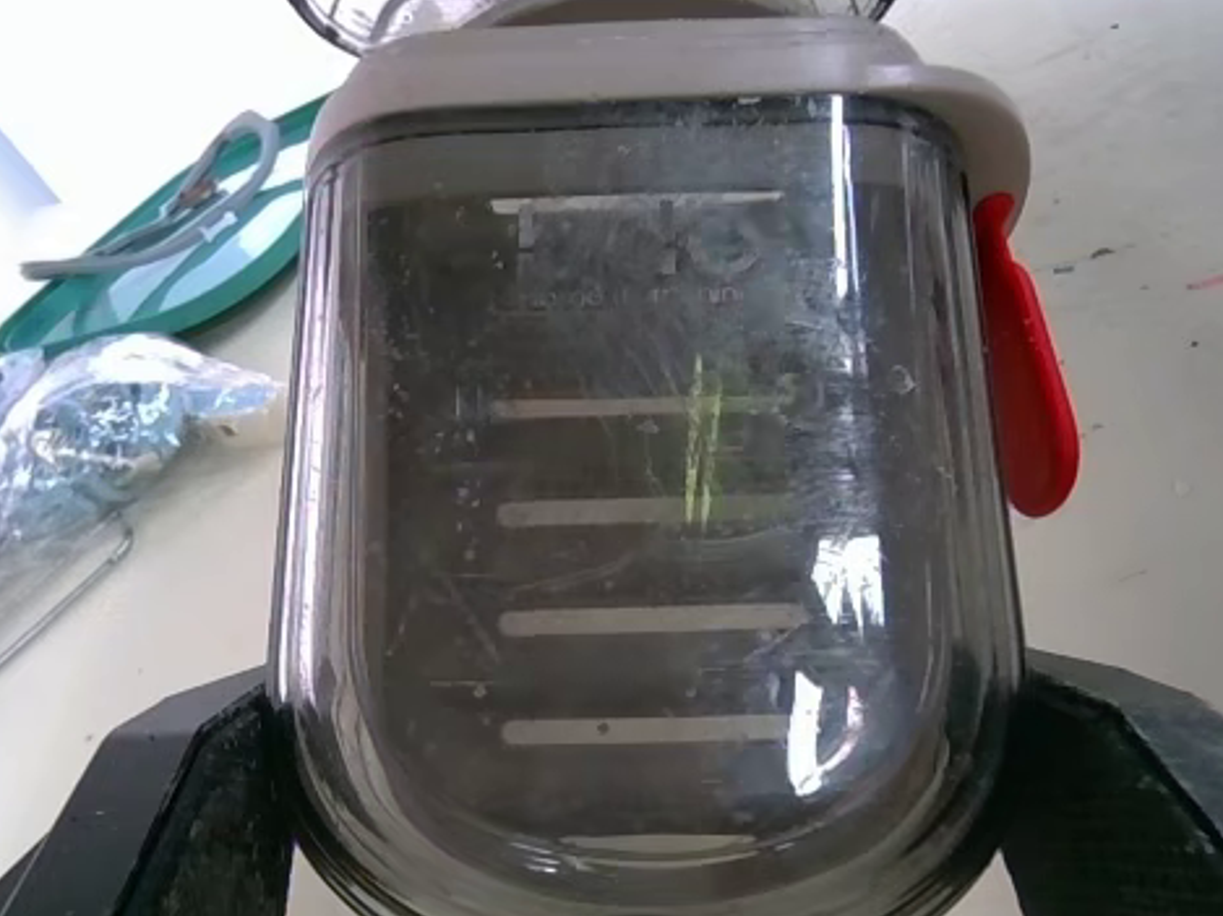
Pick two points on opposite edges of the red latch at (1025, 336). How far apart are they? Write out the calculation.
Physical size ~ 3.2 cm
Opposite edges: (1009, 197), (1047, 513)
Size in the image = sqrt((1047 - 1009)**2 + (513 - 197)**2) = 318 px
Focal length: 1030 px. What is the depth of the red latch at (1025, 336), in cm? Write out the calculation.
Depth = focal length * physical size / size in the image = 1030 * 3.2 / 318 = 10.4 cm
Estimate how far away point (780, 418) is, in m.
0.089
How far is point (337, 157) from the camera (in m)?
0.099
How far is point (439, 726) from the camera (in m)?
0.086
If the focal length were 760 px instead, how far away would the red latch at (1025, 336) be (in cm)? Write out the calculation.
Depth = focal length * physical size / size in the image = 760 * 3.2 / 318 = 7.6 cm
